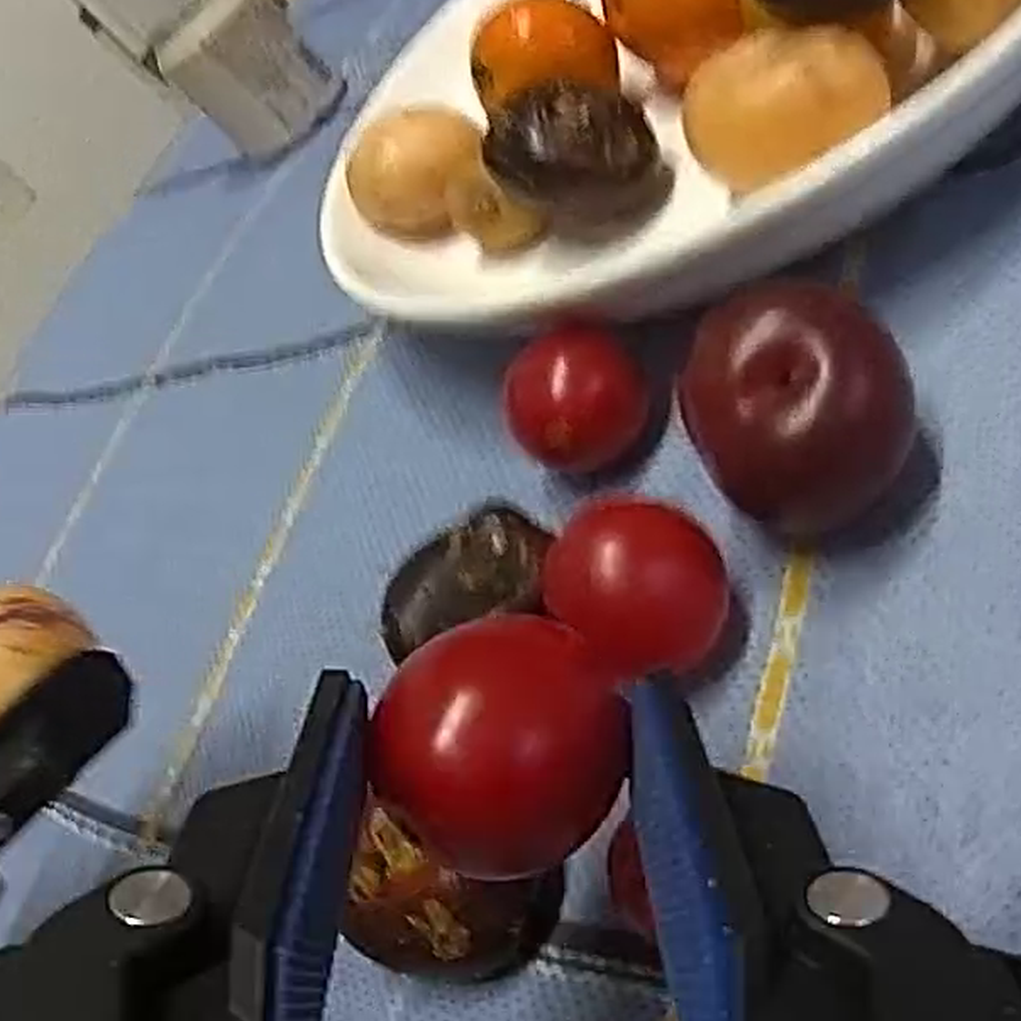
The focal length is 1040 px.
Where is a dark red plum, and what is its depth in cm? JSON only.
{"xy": [794, 403], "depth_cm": 15.3}
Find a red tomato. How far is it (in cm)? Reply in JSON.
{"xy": [498, 767], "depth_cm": 11.2}
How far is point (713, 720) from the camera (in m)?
0.168
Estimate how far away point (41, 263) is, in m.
1.412
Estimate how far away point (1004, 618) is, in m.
0.144
